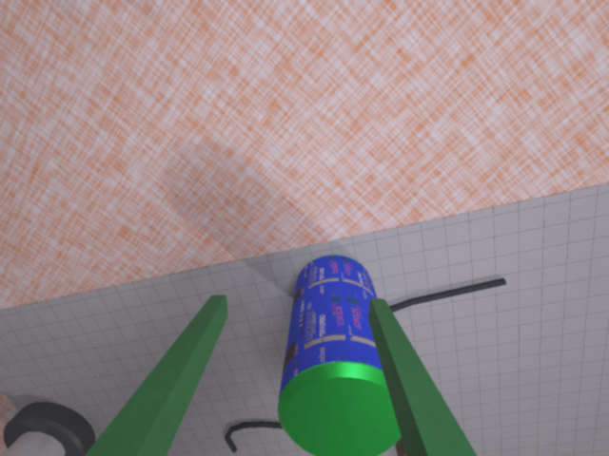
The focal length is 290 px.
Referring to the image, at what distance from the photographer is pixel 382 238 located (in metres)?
0.238

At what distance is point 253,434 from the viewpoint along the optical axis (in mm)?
327

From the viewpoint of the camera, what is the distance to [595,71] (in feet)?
0.625

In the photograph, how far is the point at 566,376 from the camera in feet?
0.908

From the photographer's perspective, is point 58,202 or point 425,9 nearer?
point 425,9

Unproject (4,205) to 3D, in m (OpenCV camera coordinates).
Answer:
(-0.252, -0.019, 0.245)

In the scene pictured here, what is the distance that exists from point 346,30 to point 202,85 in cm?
10.4

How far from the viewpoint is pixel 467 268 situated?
24.3 cm

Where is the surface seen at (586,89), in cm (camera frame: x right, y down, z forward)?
(18.7, -9.2, 19.4)

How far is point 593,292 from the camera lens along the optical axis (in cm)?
24.5

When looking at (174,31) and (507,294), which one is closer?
(174,31)

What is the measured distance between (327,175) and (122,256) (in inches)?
7.58

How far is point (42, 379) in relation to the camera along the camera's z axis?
1.028 ft

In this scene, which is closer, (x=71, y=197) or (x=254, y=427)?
(x=71, y=197)

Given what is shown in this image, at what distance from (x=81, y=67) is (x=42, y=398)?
1.150 ft

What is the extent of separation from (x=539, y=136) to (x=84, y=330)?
423 millimetres

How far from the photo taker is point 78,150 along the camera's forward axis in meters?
0.226

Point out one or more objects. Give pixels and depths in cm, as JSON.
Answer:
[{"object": "can", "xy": [335, 365], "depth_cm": 13.3}]
